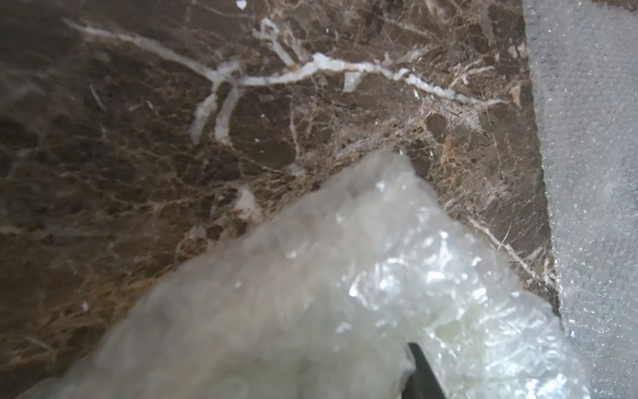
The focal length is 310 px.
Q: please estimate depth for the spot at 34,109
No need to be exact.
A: Close to 107 mm.
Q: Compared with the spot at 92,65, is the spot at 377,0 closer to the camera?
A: No.
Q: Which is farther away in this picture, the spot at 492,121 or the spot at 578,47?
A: The spot at 578,47, it's more distant.
